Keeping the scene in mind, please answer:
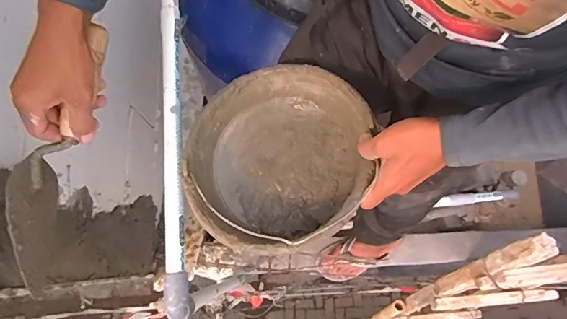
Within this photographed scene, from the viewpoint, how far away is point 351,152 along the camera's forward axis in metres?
0.606

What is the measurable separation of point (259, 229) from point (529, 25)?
40.0 cm

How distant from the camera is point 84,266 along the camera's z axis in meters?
0.739

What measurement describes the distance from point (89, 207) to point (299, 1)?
511 mm

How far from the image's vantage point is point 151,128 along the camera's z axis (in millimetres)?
1177

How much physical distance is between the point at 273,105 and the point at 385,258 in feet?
2.735

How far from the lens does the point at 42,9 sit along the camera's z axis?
1.380 ft

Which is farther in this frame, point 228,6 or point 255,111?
point 228,6

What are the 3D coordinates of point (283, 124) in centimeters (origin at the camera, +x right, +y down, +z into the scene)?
(0.1, -5.1, 62.5)

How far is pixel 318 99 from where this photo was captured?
61.5 centimetres

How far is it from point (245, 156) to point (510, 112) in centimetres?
34.3

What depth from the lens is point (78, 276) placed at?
717 millimetres

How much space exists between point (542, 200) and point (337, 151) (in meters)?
1.176

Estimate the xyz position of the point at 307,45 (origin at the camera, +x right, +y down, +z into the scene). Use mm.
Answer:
(35, -164, 620)

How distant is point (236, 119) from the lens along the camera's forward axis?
0.630 metres

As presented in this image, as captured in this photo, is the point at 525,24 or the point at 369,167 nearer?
the point at 525,24

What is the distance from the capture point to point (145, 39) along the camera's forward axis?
1.124 meters

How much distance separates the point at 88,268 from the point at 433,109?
2.075ft

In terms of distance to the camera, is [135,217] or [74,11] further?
[135,217]

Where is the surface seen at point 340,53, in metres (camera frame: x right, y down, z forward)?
(0.081, -0.150, 0.609)

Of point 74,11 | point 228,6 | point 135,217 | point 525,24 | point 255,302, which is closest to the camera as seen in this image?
point 525,24

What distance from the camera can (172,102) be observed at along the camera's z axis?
63.2cm

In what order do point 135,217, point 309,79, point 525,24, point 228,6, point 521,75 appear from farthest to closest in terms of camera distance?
point 135,217 > point 228,6 > point 309,79 > point 521,75 > point 525,24
